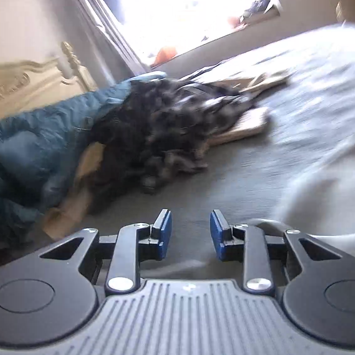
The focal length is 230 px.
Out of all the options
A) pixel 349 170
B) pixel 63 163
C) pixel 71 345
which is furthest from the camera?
pixel 63 163

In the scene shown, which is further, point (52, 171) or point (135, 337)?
point (52, 171)

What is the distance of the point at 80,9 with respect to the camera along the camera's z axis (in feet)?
5.784

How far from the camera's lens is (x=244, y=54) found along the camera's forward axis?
1.253 metres

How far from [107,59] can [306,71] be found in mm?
2027

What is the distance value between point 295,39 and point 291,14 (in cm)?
84.8

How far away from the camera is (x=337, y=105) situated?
40.1 centimetres

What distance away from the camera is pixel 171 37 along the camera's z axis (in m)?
2.402

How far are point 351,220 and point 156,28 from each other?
278.7 centimetres

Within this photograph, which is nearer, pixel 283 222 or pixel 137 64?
pixel 283 222

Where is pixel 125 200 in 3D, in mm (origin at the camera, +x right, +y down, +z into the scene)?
(-129, 56, 566)

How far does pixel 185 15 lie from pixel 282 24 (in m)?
1.225

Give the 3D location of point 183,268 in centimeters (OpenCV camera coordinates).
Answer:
(0.8, 12.1, 29.4)

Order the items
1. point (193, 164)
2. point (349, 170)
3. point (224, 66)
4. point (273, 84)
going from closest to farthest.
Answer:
point (349, 170) < point (193, 164) < point (273, 84) < point (224, 66)

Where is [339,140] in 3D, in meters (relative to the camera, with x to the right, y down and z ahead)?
(0.278, -0.059, 0.328)

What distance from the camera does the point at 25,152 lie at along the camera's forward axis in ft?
2.784

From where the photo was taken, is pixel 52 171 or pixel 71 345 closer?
pixel 71 345

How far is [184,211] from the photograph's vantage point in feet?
1.346

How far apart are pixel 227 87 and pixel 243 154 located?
11.53 inches

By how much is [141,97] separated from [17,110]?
122.3 cm

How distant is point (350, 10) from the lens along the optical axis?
1204 mm

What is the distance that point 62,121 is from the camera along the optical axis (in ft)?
3.337

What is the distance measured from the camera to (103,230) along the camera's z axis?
1.653ft
